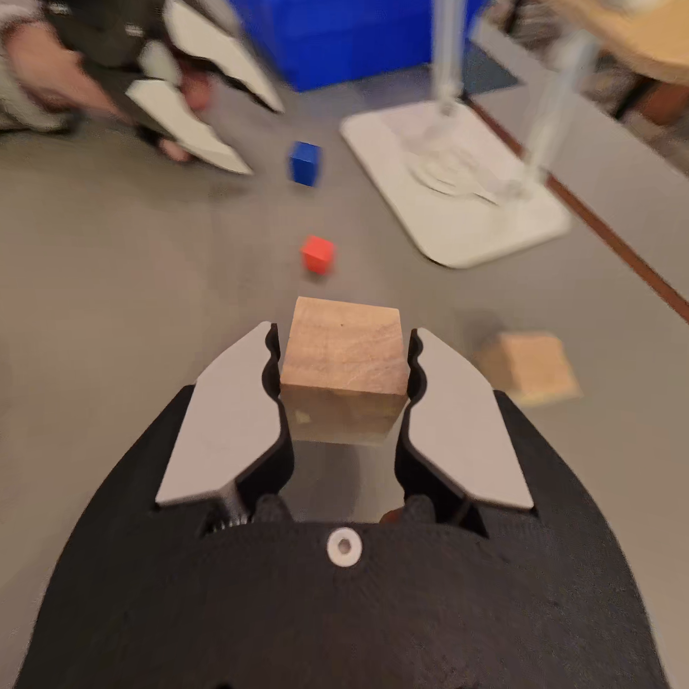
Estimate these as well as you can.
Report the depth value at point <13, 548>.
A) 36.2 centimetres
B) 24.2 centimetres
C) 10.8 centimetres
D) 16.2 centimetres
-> D
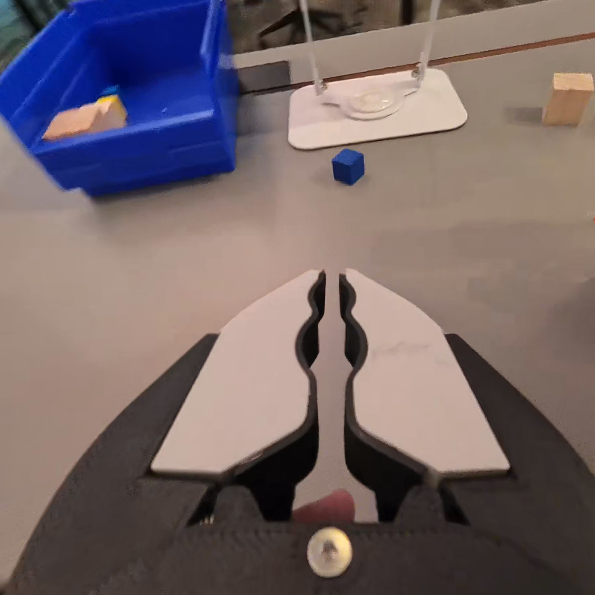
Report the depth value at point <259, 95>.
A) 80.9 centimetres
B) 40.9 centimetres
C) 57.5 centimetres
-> C
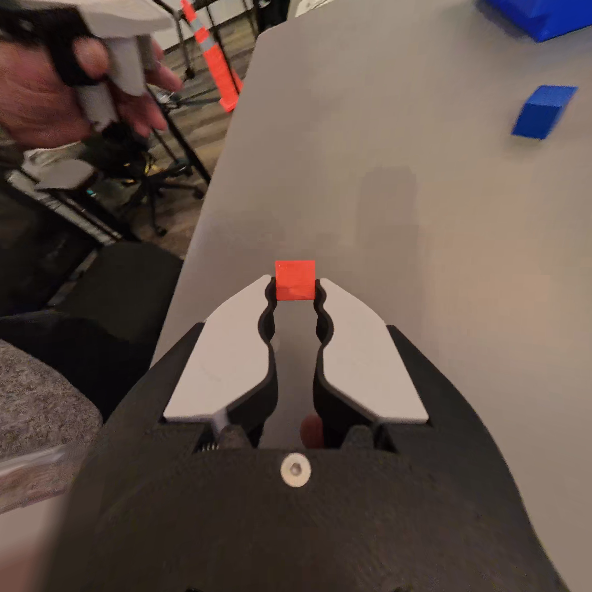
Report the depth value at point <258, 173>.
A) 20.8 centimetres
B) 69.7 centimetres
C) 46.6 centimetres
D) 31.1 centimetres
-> D
